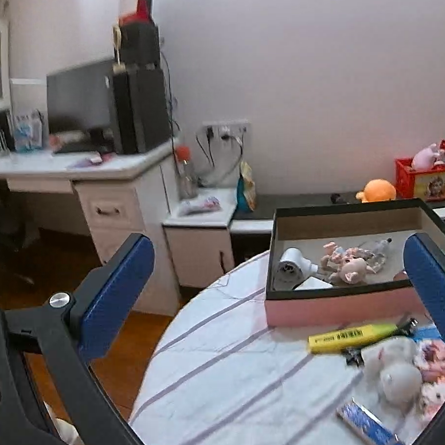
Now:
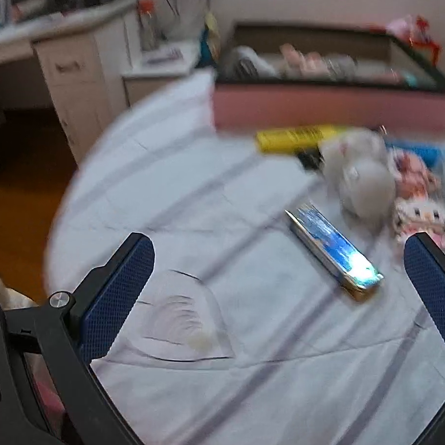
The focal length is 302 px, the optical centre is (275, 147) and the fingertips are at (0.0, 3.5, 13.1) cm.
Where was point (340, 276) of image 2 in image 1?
out of view
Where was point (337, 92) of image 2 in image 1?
[374, 295]
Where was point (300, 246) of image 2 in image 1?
[345, 430]
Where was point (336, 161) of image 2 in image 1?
[373, 365]
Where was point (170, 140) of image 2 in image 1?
[231, 343]
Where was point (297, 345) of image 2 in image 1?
out of view
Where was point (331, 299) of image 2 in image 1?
out of view
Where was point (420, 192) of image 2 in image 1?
[443, 376]
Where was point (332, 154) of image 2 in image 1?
[370, 360]
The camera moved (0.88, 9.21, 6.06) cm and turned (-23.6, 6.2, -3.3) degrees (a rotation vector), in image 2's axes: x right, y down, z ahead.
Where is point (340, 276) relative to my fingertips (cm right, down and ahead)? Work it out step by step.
Match in image 1: out of view, so can't triangulate
Depth: about 17.3 cm
Right of the camera: about 4.0 cm
Down from the camera: about 8.0 cm
Offset = (right, down, depth) - fingertips = (4.0, 8.0, 17.3) - (0.0, 3.5, 13.1) = (4.0, 4.5, 4.2) cm
Between the fingers? no
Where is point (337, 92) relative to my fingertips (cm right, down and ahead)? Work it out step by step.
Match in image 1: (374, 295)
Lens distortion: too large to triangulate
Depth: about 30.0 cm
Right of the camera: about 6.3 cm
Down from the camera: about -5.6 cm
Offset = (right, down, depth) - fingertips = (6.3, -5.6, 30.0) - (0.0, 3.5, 13.1) = (6.3, -9.1, 16.9) cm
Between the fingers? no
